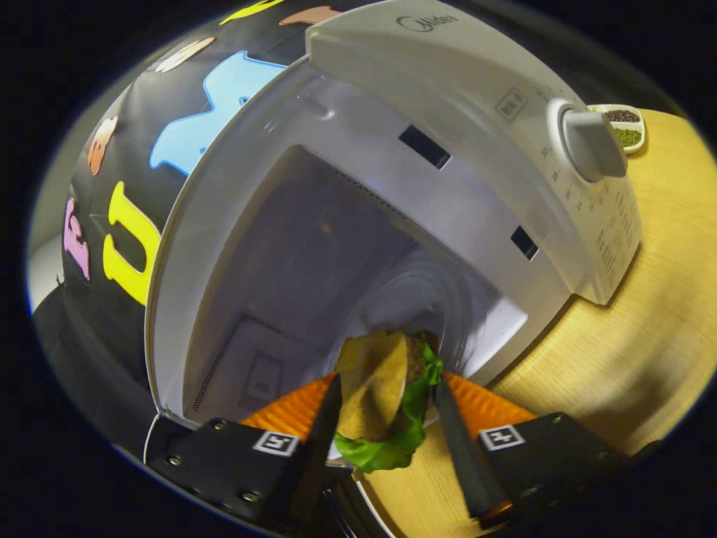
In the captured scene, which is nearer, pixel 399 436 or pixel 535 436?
pixel 535 436

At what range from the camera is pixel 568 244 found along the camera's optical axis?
0.088m

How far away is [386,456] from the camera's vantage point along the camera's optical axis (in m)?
0.096

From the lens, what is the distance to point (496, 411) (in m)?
0.075

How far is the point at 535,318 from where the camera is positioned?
0.118m

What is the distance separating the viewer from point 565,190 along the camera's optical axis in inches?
2.67

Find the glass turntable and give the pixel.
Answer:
(417,298)

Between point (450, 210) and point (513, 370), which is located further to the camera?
point (513, 370)

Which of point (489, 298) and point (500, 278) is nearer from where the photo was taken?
point (500, 278)

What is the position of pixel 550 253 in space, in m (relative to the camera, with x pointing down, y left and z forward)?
(-0.010, -0.096, 0.096)

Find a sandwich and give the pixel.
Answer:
[382, 396]

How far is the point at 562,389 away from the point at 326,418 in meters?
0.143

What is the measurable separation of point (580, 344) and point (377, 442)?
5.74 inches

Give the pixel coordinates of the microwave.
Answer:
(379,224)

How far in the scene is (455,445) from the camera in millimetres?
70

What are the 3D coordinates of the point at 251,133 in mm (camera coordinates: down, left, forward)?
(-57, 41, 71)

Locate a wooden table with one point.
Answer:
(663, 314)

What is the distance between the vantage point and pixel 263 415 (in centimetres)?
8.4

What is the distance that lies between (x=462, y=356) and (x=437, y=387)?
0.133 feet

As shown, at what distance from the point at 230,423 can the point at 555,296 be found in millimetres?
184

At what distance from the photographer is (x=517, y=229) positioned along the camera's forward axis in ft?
0.298
